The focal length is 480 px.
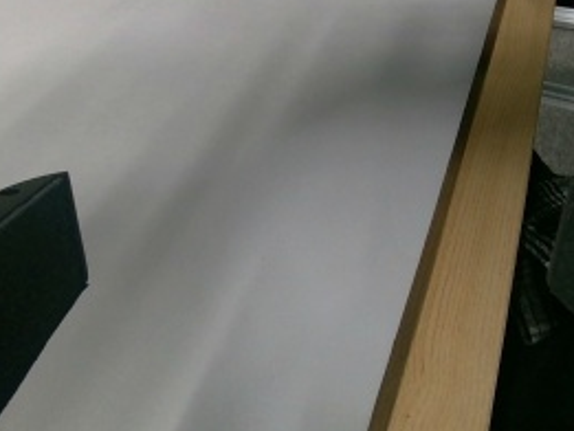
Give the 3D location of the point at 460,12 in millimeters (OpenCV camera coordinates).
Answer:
(94, -110, 255)

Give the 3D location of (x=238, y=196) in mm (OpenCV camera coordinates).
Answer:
(-18, -7, 181)

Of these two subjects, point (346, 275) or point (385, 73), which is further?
point (385, 73)

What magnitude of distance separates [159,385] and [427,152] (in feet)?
0.431

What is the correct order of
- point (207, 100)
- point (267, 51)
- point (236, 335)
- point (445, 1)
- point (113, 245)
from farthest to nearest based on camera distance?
point (445, 1), point (267, 51), point (207, 100), point (113, 245), point (236, 335)

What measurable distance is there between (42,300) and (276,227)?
9.9 cm

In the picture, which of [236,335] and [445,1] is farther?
[445,1]

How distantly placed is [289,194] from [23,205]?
0.370ft

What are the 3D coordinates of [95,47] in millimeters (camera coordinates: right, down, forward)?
(-99, -87, 243)

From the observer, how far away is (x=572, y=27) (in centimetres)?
120.6

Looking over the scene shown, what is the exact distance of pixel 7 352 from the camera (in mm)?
73

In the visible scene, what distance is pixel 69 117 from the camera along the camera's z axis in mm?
210

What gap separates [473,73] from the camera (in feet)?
0.731

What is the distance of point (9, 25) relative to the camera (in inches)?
10.14

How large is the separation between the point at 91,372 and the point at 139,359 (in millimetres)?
14

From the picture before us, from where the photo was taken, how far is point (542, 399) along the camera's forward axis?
6.07 inches

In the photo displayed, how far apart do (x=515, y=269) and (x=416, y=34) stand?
13.1 cm

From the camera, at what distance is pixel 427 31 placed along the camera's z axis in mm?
245

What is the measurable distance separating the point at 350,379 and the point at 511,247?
0.085 metres

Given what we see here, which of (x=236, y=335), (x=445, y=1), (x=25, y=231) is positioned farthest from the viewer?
(x=445, y=1)

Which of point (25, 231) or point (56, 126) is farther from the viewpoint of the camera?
point (56, 126)

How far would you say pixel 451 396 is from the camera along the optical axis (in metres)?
0.145

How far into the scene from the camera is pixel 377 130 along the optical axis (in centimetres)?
20.1
